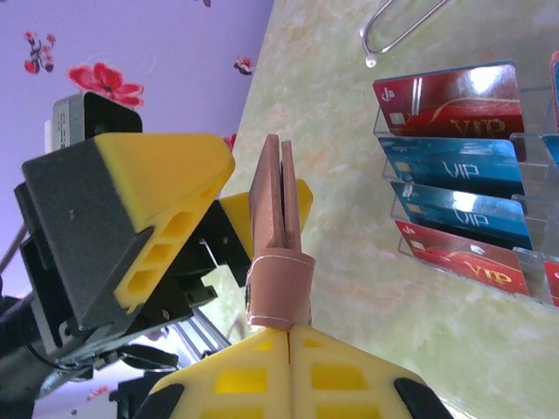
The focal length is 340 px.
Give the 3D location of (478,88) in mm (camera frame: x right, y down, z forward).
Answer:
(99, -61, 170)

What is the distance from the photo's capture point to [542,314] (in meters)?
0.212

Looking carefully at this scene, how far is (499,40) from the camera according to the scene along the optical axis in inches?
10.83

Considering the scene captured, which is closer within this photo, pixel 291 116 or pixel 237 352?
pixel 237 352

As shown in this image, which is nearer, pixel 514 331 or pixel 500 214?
pixel 500 214

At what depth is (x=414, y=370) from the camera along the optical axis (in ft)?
0.884

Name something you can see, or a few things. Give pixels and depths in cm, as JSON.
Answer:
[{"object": "flat tan-brown card holder", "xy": [278, 218], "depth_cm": 9.8}]

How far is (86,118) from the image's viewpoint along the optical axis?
6.63 inches

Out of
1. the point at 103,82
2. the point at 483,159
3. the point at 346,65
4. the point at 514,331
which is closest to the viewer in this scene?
the point at 483,159

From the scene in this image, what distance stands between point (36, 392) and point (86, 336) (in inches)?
4.54

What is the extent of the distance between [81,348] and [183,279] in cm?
6.3

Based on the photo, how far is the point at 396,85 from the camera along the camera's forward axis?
0.207m

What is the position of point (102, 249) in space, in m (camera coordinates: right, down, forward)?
(-0.053, 0.012, 0.100)

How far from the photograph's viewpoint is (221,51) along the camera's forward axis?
68.6cm

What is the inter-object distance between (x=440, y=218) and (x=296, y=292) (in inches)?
6.98

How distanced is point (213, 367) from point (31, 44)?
0.649 meters

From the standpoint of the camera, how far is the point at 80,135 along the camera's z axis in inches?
6.57

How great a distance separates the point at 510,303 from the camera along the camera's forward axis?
0.746 ft
